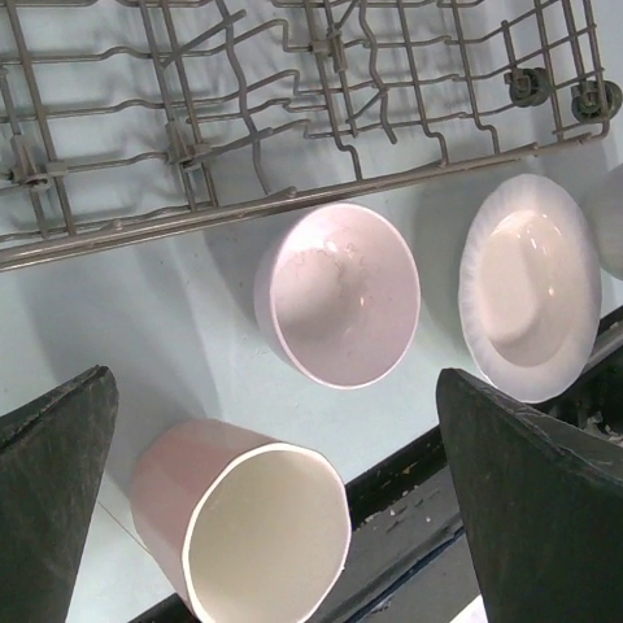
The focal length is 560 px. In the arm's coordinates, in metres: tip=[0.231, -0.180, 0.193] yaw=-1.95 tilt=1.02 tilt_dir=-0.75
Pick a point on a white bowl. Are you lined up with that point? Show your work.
White bowl: pixel (335, 286)
Going straight down, the gripper lands at: (107, 355)
Offset right in the image ≈ 0.150 m
Offset up in the image ≈ 0.043 m
Image right, in the arm's axes = (cos(yaw), sin(yaw)) = (cos(-1.95), sin(-1.95)) = (-0.370, -0.929)
Image up, in the arm's axes = (-sin(yaw), cos(yaw)) = (0.929, -0.370)
Move = offset right × image right + offset up × image up = 0.150 × (-0.370, -0.929) + 0.043 × (0.929, -0.370) = (-0.016, -0.155) m
Goal = tip + move = (0.231, -0.180) + (-0.016, -0.155) = (0.215, -0.335) m
Distance to move = √((-0.016)² + (-0.155)²) = 0.156 m
Lined up (within 0.02 m)? 0.156 ≥ 0.02, so no
